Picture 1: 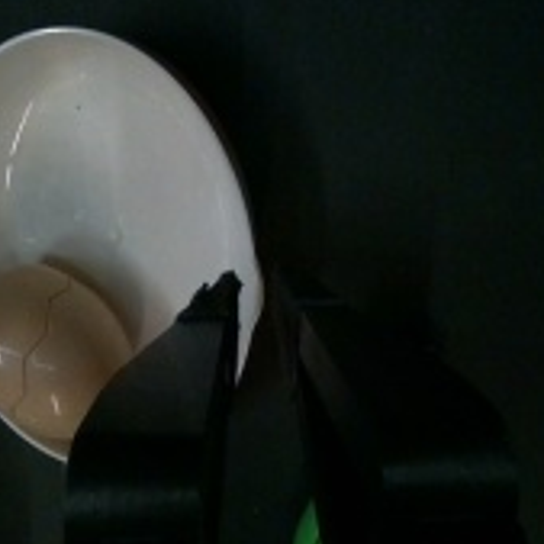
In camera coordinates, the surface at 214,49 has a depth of 17 cm.
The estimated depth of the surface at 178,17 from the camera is 17 cm.
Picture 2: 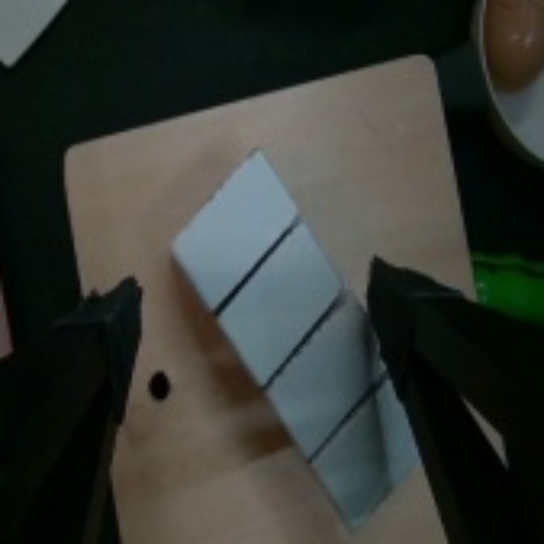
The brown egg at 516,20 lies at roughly 31 cm from the camera.
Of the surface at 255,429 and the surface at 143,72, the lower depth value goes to the surface at 255,429.
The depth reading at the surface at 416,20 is 33 cm.
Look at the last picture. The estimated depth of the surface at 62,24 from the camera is 30 cm.
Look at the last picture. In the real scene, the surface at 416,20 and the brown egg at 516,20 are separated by 6 cm, point to point.
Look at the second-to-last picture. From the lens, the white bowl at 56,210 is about 19 cm away.
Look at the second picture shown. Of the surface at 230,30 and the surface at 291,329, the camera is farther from the surface at 230,30.
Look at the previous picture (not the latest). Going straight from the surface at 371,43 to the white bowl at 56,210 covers 12 cm.
